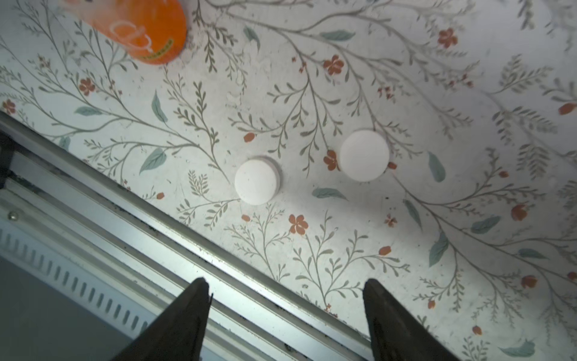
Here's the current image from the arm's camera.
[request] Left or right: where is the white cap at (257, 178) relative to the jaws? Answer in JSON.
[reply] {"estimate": "left"}
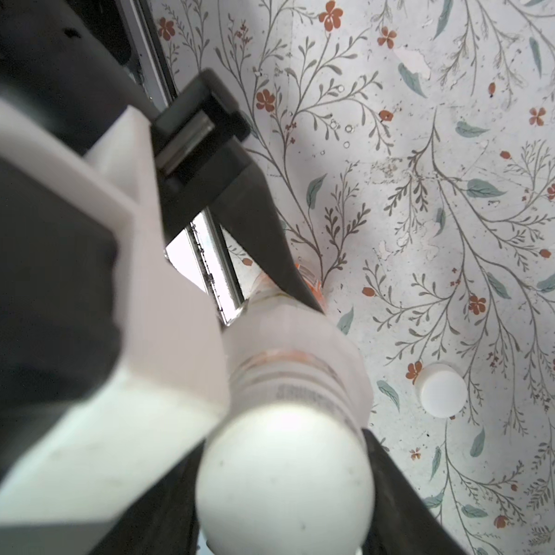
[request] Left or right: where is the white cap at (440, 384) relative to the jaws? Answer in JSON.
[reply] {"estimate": "right"}
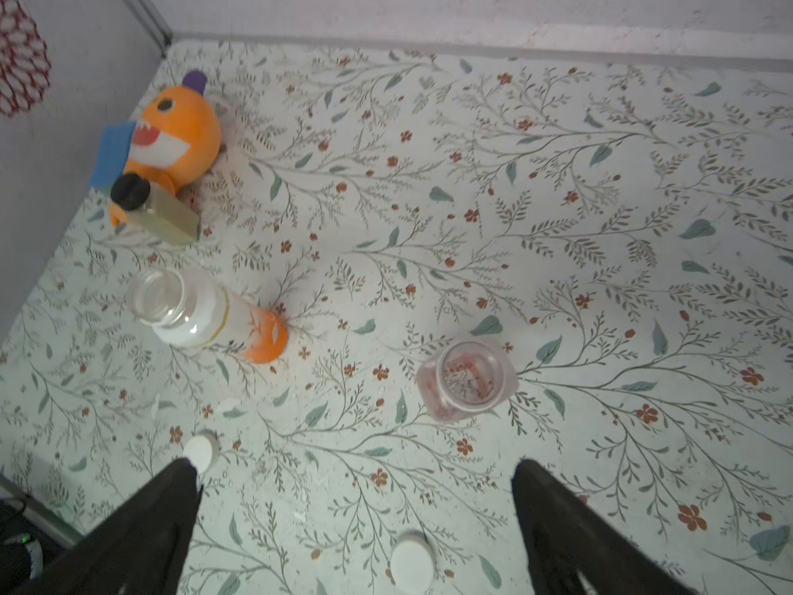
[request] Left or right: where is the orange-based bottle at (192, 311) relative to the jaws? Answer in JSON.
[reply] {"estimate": "left"}
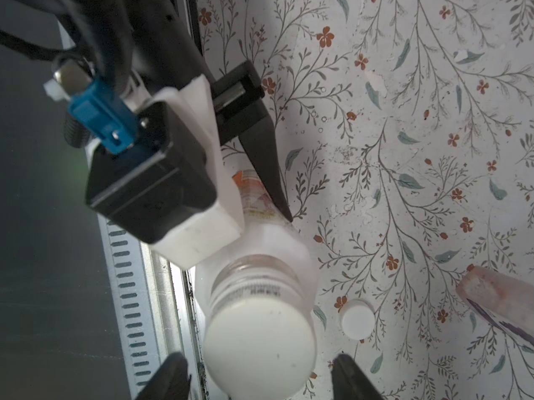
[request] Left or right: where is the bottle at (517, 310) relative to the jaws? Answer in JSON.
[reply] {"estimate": "right"}
